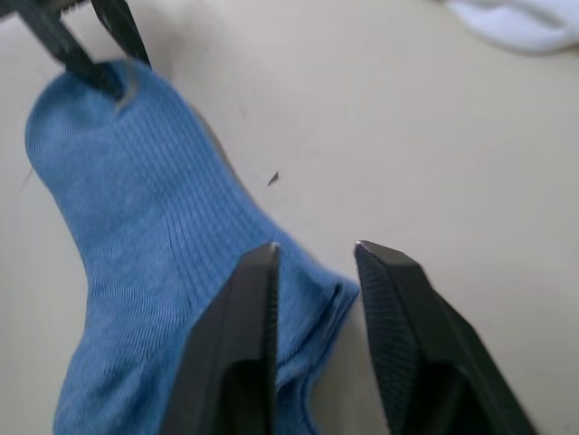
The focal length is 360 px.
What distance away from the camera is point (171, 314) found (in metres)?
0.13

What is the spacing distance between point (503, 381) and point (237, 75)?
0.17 m

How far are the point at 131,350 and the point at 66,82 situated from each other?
0.16m

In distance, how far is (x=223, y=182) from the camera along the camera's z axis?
15.7 cm

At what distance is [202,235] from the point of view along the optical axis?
0.15 metres

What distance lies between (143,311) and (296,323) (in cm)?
6.2

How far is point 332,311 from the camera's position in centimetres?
10.9

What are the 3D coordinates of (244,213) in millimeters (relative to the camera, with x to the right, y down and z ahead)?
(-18, -1, 147)

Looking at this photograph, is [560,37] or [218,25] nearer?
[560,37]

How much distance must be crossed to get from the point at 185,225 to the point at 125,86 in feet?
0.31

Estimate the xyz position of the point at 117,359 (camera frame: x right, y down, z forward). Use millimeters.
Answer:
(-61, 51, 125)

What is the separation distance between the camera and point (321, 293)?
0.11 metres

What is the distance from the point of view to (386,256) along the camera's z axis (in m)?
0.08

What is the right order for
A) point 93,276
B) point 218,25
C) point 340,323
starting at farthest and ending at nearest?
point 218,25, point 93,276, point 340,323

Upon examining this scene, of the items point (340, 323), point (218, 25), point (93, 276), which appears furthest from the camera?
point (218, 25)

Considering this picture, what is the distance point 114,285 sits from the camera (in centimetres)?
14.6

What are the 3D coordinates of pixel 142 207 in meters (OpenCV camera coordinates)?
(-0.068, -0.004, 0.163)

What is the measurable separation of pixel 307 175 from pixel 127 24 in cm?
13.7

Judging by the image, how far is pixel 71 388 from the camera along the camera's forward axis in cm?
12.2

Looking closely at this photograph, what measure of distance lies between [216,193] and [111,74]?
10.2 centimetres

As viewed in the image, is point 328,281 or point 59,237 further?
point 59,237

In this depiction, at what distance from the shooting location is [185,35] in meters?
0.21

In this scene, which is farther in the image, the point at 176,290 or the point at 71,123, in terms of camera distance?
the point at 71,123
